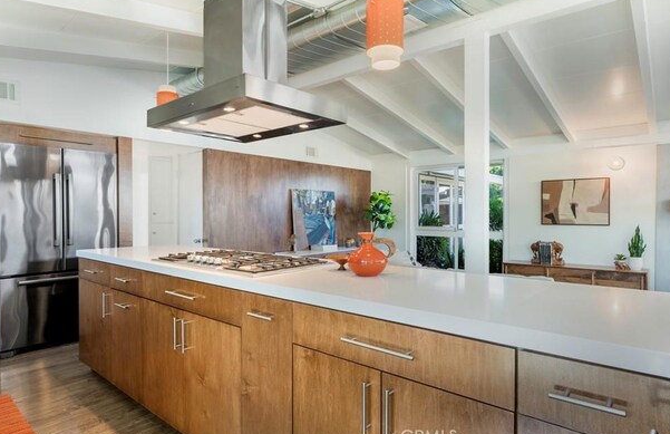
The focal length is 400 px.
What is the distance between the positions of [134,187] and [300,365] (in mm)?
3824

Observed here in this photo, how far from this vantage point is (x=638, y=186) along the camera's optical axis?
5.09m

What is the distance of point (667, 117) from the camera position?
4722 mm

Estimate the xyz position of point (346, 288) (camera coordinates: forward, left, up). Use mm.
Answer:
(1594, -44, -284)

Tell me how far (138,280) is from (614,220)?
5625 mm

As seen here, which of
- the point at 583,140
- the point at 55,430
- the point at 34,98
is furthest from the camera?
the point at 583,140

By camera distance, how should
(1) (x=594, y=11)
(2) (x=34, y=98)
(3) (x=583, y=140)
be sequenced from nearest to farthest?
(1) (x=594, y=11), (2) (x=34, y=98), (3) (x=583, y=140)

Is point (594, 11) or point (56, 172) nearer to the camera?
point (594, 11)

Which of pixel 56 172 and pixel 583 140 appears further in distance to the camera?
pixel 583 140

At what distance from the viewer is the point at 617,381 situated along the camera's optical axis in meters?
0.96

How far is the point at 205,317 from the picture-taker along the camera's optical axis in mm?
1939

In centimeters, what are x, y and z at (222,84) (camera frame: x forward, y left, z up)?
(203, 58, 68)

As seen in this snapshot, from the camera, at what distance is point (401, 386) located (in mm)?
1289

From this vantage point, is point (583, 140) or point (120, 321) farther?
point (583, 140)

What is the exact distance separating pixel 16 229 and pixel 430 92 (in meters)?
4.53

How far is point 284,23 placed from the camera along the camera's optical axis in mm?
2432

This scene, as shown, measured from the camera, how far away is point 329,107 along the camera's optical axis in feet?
7.71

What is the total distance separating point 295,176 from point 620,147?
444 centimetres

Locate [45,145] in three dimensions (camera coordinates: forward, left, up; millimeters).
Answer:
(3783, 2777, 684)

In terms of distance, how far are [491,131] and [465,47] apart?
2.73 m

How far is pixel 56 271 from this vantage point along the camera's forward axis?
146 inches

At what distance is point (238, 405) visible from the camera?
1780 millimetres

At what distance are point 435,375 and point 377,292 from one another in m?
0.38
